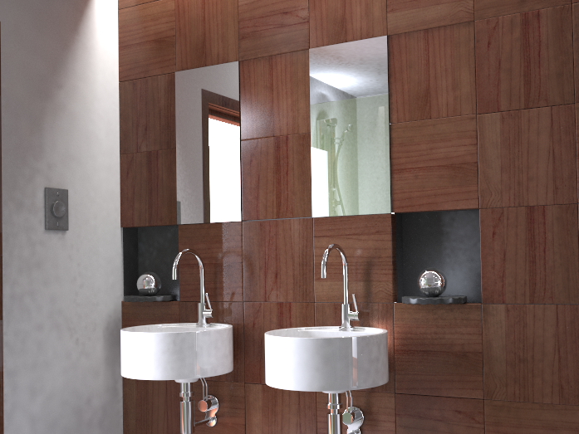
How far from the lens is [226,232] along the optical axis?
116 inches

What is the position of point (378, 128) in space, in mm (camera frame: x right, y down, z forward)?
(319, -317, 2636)

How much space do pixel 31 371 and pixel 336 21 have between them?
173cm

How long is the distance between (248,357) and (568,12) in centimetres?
168

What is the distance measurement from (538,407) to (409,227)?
2.54 ft

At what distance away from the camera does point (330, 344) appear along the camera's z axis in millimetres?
2267

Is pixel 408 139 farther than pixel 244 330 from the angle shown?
No

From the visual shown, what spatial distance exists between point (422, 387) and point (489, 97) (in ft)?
3.33

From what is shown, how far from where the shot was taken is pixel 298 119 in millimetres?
2808

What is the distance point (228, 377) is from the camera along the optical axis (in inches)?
115

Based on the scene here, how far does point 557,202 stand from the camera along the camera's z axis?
2316 millimetres

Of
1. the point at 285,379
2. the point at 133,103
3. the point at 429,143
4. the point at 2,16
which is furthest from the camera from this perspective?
the point at 133,103

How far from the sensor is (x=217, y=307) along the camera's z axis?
2.96 m

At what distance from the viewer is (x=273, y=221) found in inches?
112

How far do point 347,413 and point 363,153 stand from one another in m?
0.93

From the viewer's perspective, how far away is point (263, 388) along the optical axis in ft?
9.28

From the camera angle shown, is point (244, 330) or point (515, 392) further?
point (244, 330)

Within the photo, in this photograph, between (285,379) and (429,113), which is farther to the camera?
(429,113)

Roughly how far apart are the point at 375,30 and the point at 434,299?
39.3 inches

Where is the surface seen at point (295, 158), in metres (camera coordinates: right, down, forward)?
(0.02, -0.22, 2.81)

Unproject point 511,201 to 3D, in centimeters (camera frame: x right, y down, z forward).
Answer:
(73, -5, 239)

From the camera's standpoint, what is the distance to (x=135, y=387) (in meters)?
3.15

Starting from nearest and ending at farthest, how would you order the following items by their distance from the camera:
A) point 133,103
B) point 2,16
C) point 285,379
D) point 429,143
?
point 285,379 → point 429,143 → point 2,16 → point 133,103
